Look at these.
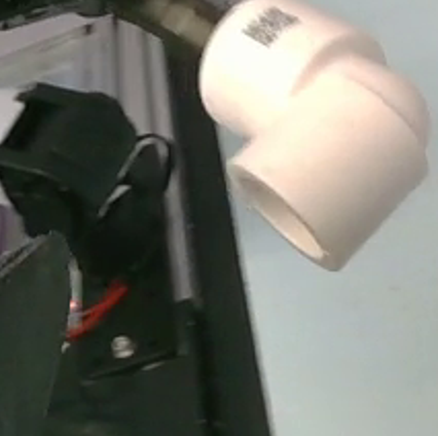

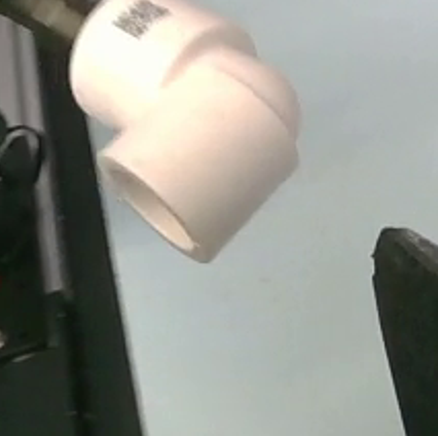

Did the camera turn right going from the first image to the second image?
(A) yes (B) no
A
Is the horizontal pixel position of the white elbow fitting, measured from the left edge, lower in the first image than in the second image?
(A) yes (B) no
B
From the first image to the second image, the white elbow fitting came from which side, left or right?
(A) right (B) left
A
